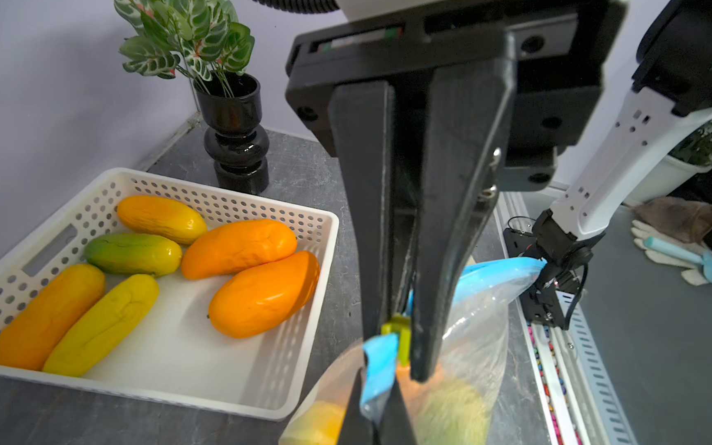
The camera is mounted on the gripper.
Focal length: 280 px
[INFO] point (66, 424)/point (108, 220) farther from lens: point (108, 220)
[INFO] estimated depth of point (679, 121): 9.6 inches
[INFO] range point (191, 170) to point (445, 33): 23.5 inches
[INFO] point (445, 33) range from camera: 2.7 inches
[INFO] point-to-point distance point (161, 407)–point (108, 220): 10.2 inches
